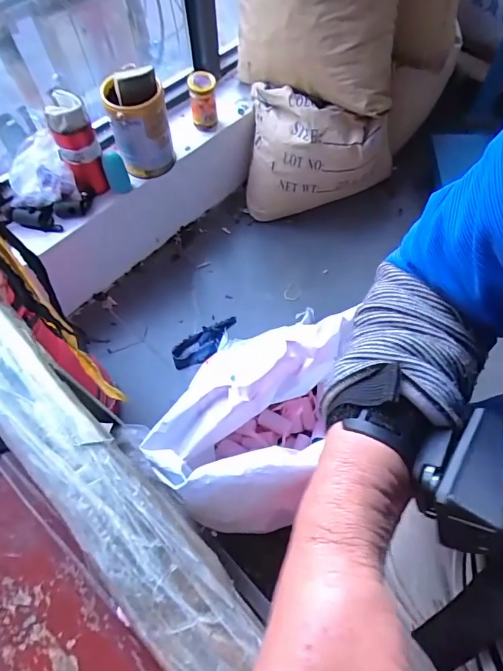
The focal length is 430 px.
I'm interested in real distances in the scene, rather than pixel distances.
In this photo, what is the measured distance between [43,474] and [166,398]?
30.38 inches

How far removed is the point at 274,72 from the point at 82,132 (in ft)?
1.496

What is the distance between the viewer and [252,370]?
74.8cm

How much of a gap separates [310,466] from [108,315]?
695 millimetres

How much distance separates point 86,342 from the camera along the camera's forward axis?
3.396 feet

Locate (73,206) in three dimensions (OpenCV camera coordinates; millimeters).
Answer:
(-394, -286, 946)

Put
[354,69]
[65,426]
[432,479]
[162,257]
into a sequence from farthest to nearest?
[162,257] → [354,69] → [65,426] → [432,479]

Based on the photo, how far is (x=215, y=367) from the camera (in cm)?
76.3

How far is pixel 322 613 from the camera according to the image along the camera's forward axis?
5.79 inches

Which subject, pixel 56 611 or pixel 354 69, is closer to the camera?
pixel 56 611

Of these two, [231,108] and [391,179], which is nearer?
[231,108]

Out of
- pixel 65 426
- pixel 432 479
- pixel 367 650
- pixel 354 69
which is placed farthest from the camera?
pixel 354 69

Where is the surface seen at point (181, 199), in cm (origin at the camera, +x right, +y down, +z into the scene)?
(-19.2, -37.2, 116.7)

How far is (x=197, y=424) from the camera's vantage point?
25.58 inches

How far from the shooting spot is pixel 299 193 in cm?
110.2

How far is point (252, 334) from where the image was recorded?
105.5 centimetres

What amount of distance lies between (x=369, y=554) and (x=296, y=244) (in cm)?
106.0

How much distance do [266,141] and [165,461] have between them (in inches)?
32.29

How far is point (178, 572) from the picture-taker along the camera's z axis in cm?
21.3

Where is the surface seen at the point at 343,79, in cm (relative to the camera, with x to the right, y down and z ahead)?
(19.4, -54.2, 90.3)

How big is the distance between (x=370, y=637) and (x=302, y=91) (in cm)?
106.3

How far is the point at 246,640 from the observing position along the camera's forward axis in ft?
0.663

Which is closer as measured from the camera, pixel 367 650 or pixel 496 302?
pixel 367 650
